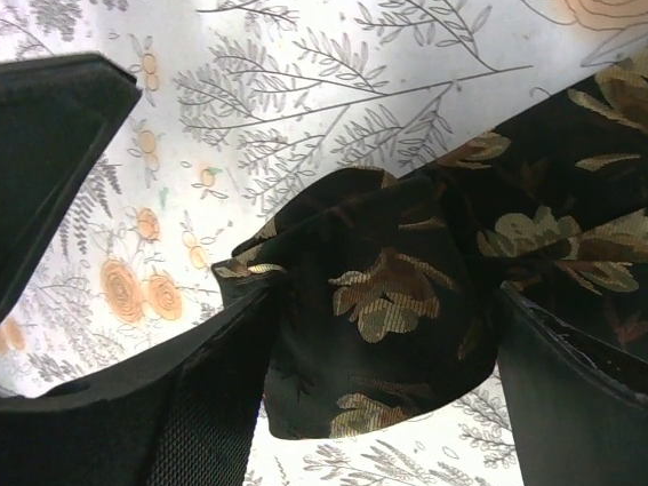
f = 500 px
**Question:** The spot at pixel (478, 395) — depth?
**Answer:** 172 millimetres.

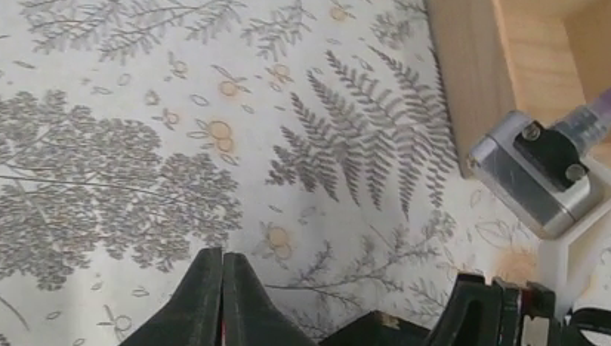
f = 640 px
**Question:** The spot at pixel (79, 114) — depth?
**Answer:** 284 millimetres.

